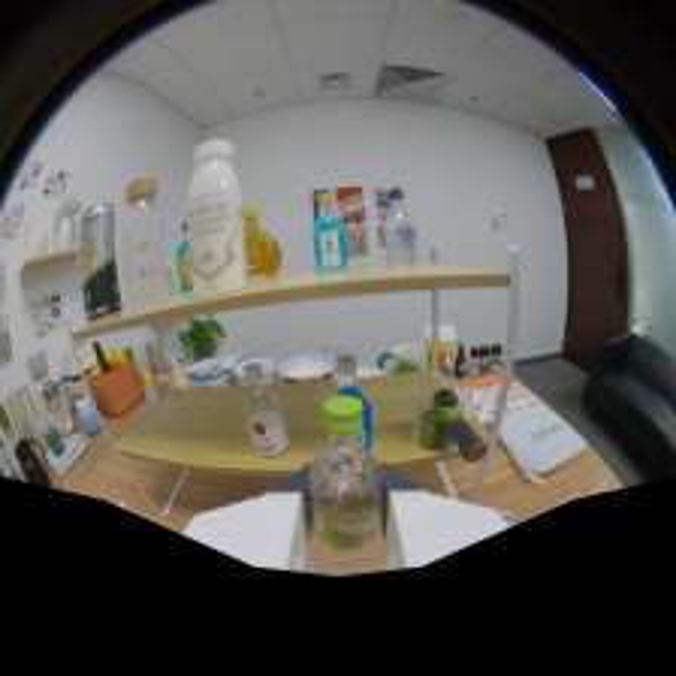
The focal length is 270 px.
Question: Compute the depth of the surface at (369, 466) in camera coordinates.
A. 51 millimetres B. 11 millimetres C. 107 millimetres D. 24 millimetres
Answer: C

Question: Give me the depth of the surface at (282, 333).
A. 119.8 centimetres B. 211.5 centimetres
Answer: B

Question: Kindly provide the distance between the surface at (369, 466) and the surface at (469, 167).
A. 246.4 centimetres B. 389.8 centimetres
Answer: A

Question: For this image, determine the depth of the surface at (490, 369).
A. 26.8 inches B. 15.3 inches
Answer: A

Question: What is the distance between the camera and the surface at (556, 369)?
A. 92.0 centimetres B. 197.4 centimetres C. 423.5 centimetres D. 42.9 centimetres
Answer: B

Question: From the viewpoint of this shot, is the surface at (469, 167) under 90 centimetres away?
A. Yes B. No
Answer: B

